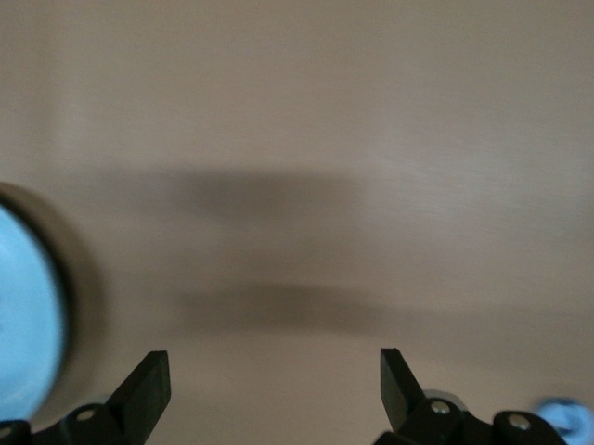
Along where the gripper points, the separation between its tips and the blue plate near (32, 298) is 10.2 centimeters.
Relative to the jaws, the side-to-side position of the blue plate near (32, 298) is 18.6 centimeters to the left.
